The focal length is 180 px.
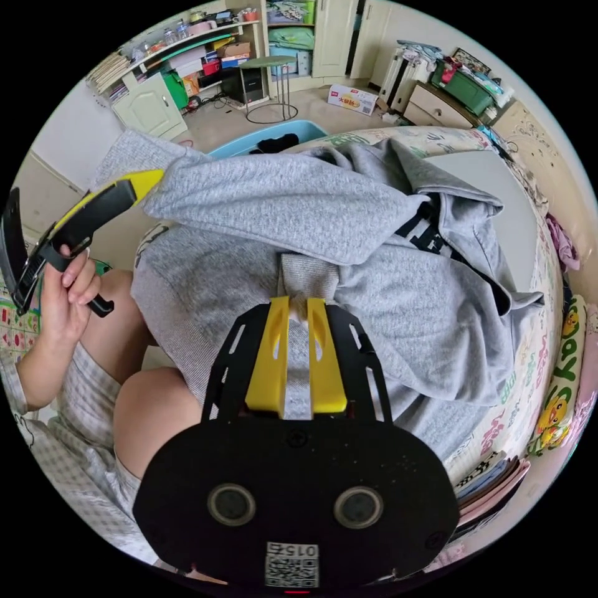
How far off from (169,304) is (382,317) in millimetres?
299

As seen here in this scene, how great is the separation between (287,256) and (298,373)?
0.14 metres

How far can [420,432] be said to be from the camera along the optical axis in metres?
0.21

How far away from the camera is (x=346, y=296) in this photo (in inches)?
8.58

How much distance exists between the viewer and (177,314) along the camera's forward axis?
20.9cm

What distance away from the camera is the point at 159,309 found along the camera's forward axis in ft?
0.69

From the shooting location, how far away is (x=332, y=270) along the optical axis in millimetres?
213

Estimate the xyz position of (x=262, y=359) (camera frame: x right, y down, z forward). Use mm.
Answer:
(-17, 25, 77)

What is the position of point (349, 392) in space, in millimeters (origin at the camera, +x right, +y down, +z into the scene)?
(19, 35, 63)

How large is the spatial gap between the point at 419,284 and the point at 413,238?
8.0 centimetres

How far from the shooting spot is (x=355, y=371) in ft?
0.23

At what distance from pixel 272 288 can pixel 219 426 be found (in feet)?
0.60

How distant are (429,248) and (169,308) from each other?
0.42 m

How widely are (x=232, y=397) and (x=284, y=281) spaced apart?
163mm

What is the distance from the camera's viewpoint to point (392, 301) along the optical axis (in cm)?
23.0

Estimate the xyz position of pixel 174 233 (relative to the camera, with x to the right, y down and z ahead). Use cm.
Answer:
(-20.0, -11.2, 22.3)

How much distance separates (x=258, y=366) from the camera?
74 millimetres

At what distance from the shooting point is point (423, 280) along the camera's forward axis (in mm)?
238
